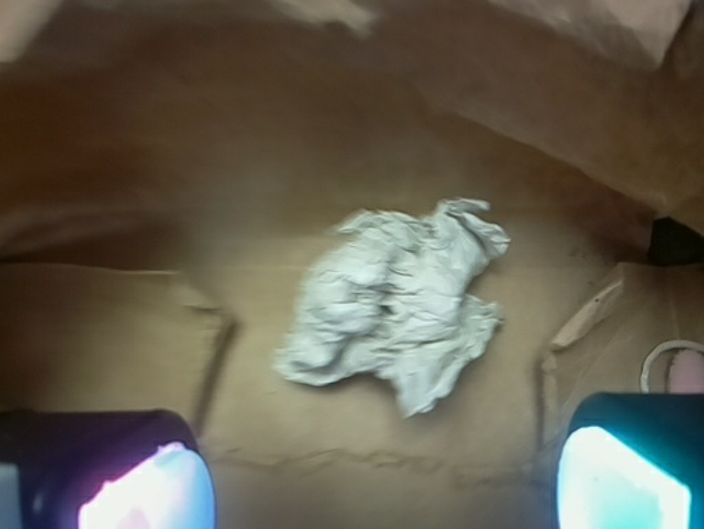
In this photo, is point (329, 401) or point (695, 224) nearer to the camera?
point (695, 224)

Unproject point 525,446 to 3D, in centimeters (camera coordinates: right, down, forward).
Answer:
(5.2, 5.4, 13.1)

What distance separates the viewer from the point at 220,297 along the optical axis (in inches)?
5.89

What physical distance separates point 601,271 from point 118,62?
151 mm

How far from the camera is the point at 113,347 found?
0.475ft

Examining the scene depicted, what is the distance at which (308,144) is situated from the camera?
0.468 ft

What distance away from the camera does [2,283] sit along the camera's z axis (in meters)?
0.153

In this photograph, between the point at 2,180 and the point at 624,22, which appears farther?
the point at 2,180

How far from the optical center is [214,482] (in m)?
0.132

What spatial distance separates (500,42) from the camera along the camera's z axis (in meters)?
0.090

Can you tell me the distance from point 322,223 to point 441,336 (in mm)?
63

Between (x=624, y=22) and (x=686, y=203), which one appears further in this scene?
(x=686, y=203)

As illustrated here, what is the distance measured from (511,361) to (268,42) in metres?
0.112

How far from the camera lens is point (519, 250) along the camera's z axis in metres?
0.152

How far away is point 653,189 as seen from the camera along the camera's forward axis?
0.102 meters

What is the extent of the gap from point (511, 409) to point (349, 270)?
0.228 feet

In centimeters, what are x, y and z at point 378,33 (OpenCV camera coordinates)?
(0.6, -5.0, 10.0)

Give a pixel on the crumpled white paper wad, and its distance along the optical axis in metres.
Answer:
[392, 305], 0.115 metres
